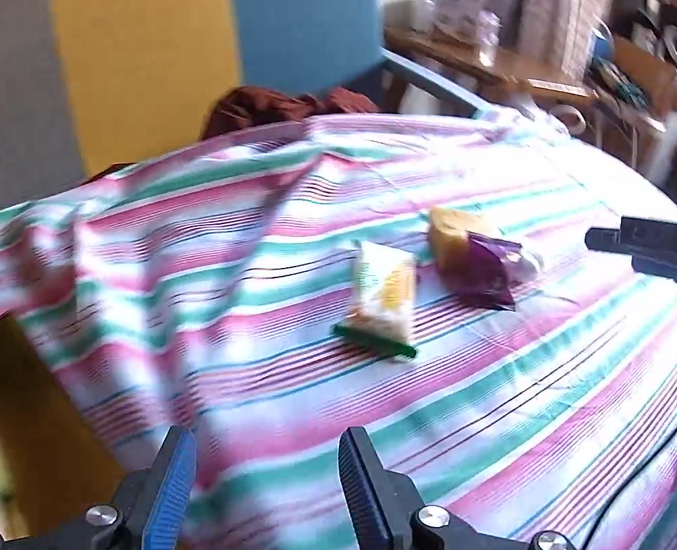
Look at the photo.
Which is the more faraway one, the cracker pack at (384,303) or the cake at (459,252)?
The cake

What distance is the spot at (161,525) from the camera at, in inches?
~2.7 inches

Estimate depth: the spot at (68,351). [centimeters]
~25.5 centimeters

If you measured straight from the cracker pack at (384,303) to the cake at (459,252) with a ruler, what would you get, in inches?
~3.8 inches

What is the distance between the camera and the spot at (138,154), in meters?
~0.825 meters

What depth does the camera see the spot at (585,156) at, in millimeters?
~652 millimeters

